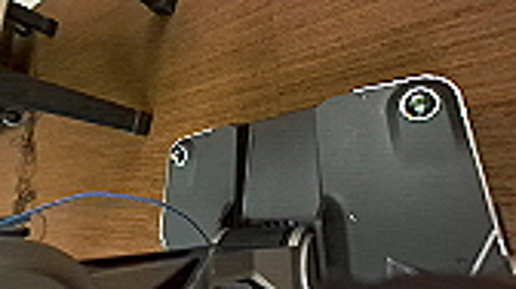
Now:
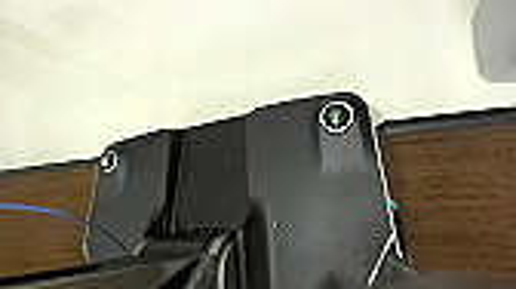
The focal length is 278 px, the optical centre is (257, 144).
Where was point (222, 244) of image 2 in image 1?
[302, 236]
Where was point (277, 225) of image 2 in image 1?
[357, 220]
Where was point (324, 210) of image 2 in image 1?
[409, 203]
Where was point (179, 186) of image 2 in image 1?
[248, 179]
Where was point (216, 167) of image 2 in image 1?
[285, 160]
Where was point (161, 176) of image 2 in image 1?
[231, 170]
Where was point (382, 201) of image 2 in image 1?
[480, 192]
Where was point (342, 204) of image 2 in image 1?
[430, 197]
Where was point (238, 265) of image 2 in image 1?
[318, 258]
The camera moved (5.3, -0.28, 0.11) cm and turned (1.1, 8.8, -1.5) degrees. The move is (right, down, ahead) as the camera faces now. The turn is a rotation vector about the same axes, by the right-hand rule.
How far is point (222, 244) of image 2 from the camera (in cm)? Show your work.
Same point in image 1: (302, 236)
Lens distortion: small
Corrected for the turn = (302, 236) rotated by (-1.1, -8.8, 1.5) degrees = (257, 241)
Disparity in x = 257 - 222 = 35 px
Pixels from centre = 257 - 257 = 0 px
Depth = (focal length · move right - pixels from centre · move ahead) / disparity = (278 · 5.3 - 0 · 0.11) / 35 = (1473.4 - 0) / 35 = 1473.4 / 35 = 42.1 cm
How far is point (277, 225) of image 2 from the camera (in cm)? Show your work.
Same point in image 1: (357, 220)
Lens distortion: small
Corrected for the turn = (357, 220) rotated by (-1.1, -8.8, 1.5) degrees = (309, 224)
Disparity in x = 309 - 277 = 32 px
Pixels from centre = 309 - 257 = 52 px
Depth = (focal length · move right - pixels from centre · move ahead) / disparity = (278 · 5.3 - 52 · 0.11) / 32 = (1473.4 - 5.72) / 32 = 1467.68 / 32 = 45.9 cm
